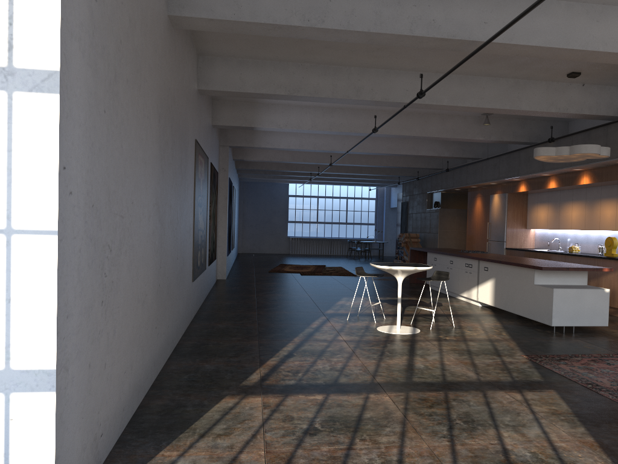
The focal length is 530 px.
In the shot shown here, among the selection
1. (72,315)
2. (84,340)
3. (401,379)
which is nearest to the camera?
(72,315)

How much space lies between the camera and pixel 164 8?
4.99 m

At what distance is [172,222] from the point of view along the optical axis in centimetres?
586

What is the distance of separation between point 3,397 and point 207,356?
11.7ft

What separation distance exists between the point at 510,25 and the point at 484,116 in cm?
716

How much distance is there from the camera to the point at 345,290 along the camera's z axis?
1235 centimetres

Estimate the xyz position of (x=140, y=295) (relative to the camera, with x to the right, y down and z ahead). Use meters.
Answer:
(-1.51, 0.40, 4.21)

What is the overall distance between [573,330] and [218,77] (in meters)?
6.50

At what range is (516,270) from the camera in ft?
29.0

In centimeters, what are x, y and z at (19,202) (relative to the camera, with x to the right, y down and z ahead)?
(-138, -18, 236)

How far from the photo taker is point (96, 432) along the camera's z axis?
3069 millimetres

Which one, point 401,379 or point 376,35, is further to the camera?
point 376,35

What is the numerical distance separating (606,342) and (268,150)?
11915 mm

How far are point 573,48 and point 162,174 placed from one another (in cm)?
454

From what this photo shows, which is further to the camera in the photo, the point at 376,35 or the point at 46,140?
the point at 376,35

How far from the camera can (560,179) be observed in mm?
11334

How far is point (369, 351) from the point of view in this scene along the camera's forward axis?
635 cm

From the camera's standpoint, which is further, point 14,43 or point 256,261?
point 256,261

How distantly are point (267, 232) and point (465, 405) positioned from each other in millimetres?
23054

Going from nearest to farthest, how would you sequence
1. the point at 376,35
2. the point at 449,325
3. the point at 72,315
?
the point at 72,315 < the point at 376,35 < the point at 449,325

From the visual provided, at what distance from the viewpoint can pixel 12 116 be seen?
92.0 inches

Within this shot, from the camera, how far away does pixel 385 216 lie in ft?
90.3

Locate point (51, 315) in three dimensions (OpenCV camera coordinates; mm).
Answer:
(-1253, 319, 2392)
